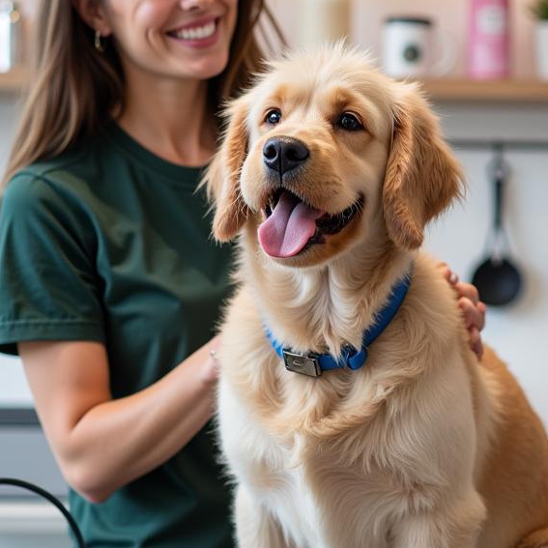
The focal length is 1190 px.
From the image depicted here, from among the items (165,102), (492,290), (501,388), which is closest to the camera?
(501,388)

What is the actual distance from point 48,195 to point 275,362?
0.49 m

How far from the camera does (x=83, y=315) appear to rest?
62.9 inches

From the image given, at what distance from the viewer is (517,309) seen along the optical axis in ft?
10.4

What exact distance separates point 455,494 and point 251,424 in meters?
0.23

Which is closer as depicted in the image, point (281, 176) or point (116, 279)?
point (281, 176)

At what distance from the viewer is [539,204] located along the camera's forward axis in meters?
3.18

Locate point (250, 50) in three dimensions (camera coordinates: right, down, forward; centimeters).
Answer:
(-3, -34, 180)

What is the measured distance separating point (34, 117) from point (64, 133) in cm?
5

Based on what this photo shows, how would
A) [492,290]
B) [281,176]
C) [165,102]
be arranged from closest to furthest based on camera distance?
[281,176]
[165,102]
[492,290]

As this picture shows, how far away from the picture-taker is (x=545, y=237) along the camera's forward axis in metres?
3.18

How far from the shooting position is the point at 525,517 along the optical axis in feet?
4.62

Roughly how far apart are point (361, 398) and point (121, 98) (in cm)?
74

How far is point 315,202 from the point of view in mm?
1229

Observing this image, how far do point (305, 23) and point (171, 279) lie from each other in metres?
1.42

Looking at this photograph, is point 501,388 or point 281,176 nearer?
point 281,176

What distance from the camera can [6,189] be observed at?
1638 mm

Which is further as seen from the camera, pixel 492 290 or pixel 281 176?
pixel 492 290

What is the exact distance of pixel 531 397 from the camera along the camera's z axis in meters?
3.17

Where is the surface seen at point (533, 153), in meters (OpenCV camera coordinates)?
(0.70, -0.32, 3.17)

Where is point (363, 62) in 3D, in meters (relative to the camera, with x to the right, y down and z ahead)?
(0.10, -0.24, 1.34)

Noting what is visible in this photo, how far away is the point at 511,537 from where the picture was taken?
1397 millimetres

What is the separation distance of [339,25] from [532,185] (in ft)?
2.33
